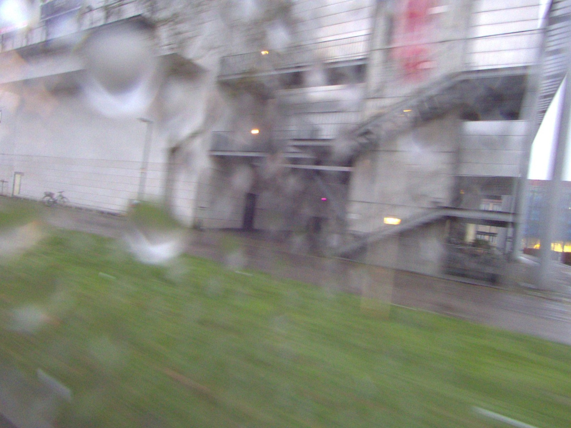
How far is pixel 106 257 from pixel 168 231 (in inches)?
51.0

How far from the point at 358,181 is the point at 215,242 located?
637 cm

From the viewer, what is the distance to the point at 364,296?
683cm

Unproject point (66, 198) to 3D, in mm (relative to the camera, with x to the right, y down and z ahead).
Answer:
(-16042, -1105, 25659)

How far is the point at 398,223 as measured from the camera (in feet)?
38.9

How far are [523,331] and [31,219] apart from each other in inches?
614

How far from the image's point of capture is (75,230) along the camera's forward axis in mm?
11803

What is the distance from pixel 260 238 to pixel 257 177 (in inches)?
258

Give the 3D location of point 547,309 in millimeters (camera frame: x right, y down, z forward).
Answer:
(6124, 2153, 8254)

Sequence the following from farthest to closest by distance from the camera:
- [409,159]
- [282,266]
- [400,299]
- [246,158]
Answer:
[246,158], [409,159], [282,266], [400,299]

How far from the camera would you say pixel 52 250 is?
695cm

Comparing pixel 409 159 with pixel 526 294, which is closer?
pixel 526 294

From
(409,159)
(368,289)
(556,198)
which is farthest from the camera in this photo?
(409,159)

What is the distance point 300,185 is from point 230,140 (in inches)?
374

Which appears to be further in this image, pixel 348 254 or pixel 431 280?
pixel 348 254

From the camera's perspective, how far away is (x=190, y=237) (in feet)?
48.5

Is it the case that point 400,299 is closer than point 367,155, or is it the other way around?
point 400,299

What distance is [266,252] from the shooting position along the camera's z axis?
41.8 ft

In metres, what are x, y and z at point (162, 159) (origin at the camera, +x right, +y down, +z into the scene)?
(-7.21, -3.10, 20.72)

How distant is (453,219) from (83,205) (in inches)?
884

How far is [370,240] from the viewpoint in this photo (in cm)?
1230

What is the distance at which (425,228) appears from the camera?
13.3 m

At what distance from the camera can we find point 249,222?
24.0 m
